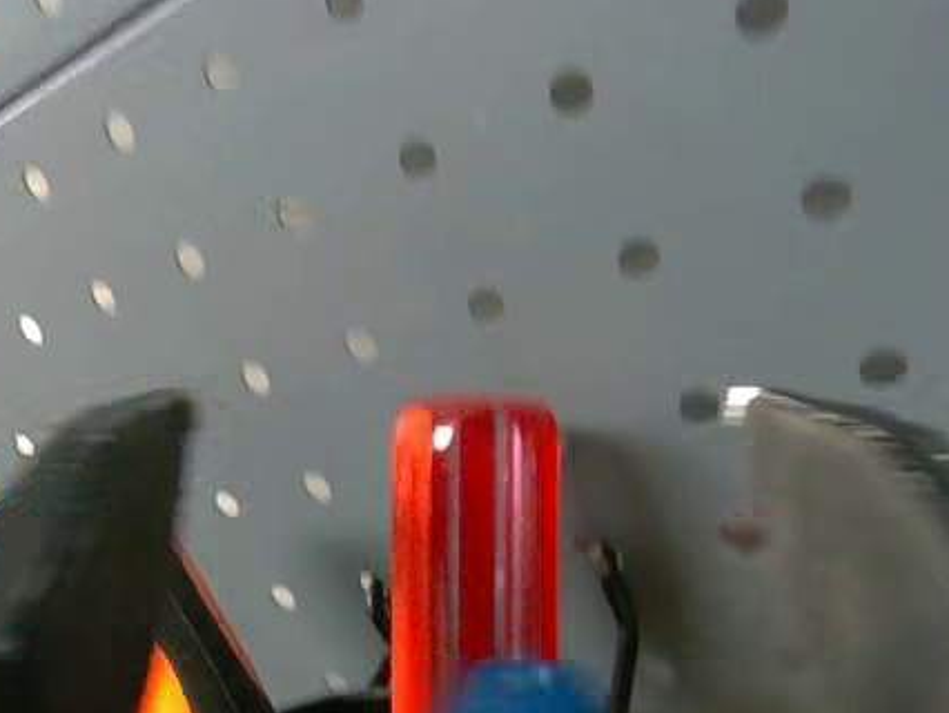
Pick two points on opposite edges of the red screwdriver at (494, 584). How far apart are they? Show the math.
True span ≈ 2.4 cm
Edge pixels: (390, 584), (560, 584)
Span in pixels = 560 − 390 = 170 px
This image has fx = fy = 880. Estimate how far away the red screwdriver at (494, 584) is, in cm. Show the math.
Depth = focal length × true span / span in pixels = 880 × 2.4 / 170 = 12.4 cm
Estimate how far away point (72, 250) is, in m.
0.175
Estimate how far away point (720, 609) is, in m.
0.147
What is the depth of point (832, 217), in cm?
11.3
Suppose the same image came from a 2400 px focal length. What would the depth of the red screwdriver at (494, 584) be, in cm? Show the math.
Depth = focal length × true span / span in pixels = 2400 × 2.4 / 170 = 33.9 cm
